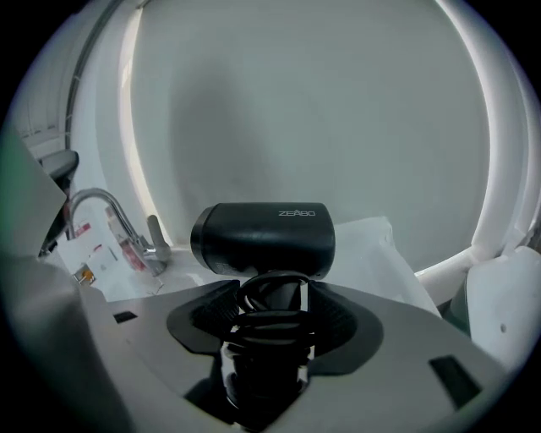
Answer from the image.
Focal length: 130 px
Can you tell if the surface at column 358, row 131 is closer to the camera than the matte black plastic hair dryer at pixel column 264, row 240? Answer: no
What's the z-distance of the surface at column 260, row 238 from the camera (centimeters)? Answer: 10.1
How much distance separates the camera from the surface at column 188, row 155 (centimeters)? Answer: 33.8
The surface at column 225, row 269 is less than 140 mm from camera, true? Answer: yes
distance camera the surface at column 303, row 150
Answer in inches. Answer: 11.5
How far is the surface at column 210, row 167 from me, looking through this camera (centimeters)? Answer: 34.3
